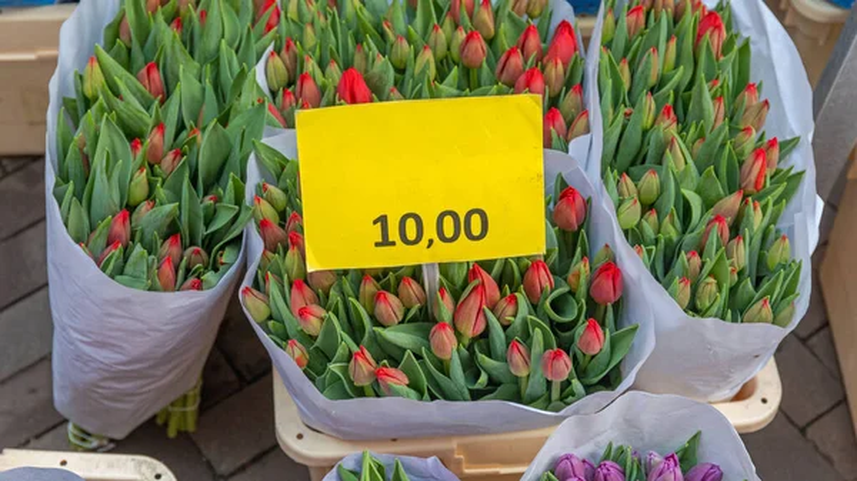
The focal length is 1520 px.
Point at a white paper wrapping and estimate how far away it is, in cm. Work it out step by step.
Position in the image: (447, 413)
Edge pixels: (282, 376), (650, 321)
Apparent span = √((650 − 282)² + (376 − 321)²) = 372 px
Actual span ≈ 31.2 cm
Depth = focal length × actual span ÷ apparent span = 1520 × 31.2 ÷ 372 = 127.5 cm
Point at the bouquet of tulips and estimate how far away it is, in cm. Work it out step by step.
Position in the image: (447, 324)
Edge pixels: (242, 290), (633, 338)
Apparent span = √((633 − 242)² + (338 − 290)²) = 394 px
Actual span ≈ 33.3 cm
Depth = focal length × actual span ÷ apparent span = 1520 × 33.3 ÷ 394 = 128.5 cm
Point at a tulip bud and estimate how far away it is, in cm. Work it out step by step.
Position in the image: (472, 313)
Edge pixels: (466, 338), (479, 284)
Apparent span = √((479 − 466)² + (338 − 284)²) = 56 px
Actual span ≈ 4.6 cm
Depth = focal length × actual span ÷ apparent span = 1520 × 4.6 ÷ 56 = 124.9 cm
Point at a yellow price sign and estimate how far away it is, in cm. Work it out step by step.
Position in the image: (423, 181)
Edge pixels: (303, 190), (543, 173)
Apparent span = √((543 − 303)² + (190 − 173)²) = 241 px
Actual span ≈ 19.3 cm
Depth = focal length × actual span ÷ apparent span = 1520 × 19.3 ÷ 241 = 121.7 cm
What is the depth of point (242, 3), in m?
1.550
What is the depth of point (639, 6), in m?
1.507
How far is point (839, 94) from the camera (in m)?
1.654
